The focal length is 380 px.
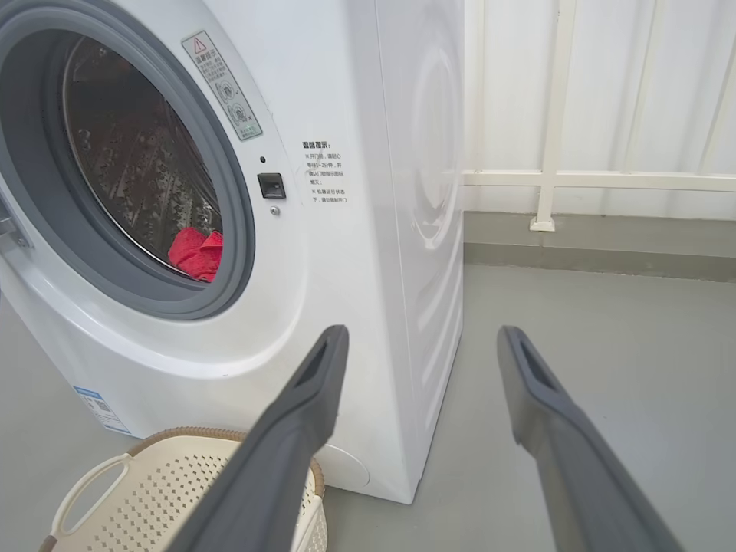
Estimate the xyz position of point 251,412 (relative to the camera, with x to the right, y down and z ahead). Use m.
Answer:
(-0.142, 0.168, 0.481)

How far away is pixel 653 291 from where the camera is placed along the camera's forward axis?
83.1 centimetres

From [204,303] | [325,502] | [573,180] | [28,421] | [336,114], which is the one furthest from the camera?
[573,180]

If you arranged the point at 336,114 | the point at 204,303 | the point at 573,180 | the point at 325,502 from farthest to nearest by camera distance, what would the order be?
the point at 573,180 > the point at 325,502 > the point at 204,303 > the point at 336,114

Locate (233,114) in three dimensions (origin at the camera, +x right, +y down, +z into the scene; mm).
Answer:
(-102, -124, 298)

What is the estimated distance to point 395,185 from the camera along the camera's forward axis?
1.024ft

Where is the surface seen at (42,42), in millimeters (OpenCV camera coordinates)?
(-297, -214, 357)

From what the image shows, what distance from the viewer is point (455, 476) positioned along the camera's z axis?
0.527 meters

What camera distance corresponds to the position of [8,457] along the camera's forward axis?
67.9 cm

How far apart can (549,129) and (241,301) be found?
802 mm

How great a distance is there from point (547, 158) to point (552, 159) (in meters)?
0.014

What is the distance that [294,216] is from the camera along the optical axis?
1.067 feet

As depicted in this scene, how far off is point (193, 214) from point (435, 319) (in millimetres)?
441

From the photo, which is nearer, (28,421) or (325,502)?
(325,502)

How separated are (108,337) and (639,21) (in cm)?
111.7

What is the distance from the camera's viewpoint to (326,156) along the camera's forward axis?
26.8 cm

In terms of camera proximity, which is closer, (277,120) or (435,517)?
(277,120)

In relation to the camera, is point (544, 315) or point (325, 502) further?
point (544, 315)

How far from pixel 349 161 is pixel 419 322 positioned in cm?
22.1

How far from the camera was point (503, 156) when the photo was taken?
940 mm

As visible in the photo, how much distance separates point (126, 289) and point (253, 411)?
8.21 inches

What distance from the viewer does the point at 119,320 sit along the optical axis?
19.94 inches

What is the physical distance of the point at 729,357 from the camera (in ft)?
2.047
